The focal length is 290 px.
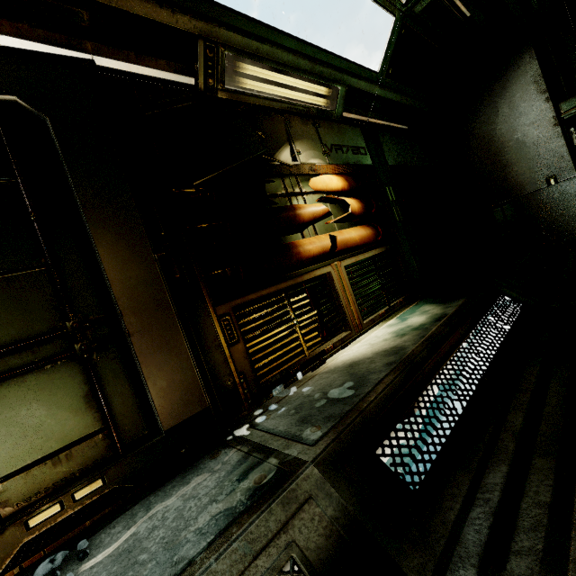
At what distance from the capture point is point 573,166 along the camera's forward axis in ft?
17.6

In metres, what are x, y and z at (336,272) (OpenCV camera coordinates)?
(0.54, -0.18, 3.21)

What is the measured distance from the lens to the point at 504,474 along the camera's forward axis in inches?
58.1

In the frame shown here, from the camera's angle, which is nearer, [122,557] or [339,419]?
[122,557]

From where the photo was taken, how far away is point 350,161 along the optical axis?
3.87 m

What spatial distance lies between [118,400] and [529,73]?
323 inches

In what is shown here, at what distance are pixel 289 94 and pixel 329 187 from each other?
1.07 m

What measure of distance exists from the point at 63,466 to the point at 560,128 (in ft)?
27.2

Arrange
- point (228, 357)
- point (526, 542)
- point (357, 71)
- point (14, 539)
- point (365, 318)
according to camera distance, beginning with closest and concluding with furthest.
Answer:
point (526, 542) < point (14, 539) < point (228, 357) < point (365, 318) < point (357, 71)

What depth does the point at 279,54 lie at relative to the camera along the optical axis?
2873mm

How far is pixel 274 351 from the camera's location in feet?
8.73

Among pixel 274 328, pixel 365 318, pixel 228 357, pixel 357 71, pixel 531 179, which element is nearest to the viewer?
pixel 228 357

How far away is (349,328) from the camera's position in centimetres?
318

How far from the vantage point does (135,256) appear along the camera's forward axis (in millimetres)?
1854

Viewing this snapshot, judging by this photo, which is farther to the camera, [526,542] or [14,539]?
[14,539]

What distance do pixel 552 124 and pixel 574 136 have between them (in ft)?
1.41

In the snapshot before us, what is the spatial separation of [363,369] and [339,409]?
0.58 metres

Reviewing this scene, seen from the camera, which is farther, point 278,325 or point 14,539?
point 278,325

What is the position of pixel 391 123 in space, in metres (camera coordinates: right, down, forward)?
(1.74, -2.74, 4.81)

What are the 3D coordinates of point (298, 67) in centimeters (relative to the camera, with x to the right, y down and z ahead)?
(11, -237, 309)

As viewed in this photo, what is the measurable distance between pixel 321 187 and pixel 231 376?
2323mm

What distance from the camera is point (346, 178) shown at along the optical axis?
12.1 ft

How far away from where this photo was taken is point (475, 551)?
46.6 inches
